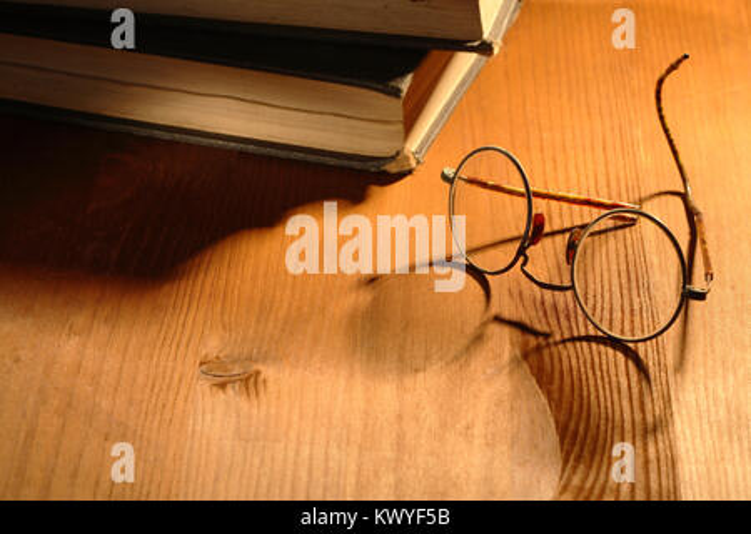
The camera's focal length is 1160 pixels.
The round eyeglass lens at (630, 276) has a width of 4.8 cm.
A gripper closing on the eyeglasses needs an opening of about 11.0 cm.
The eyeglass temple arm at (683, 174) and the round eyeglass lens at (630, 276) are 5.3 cm apart.
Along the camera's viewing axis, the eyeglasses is 43.6 cm out.
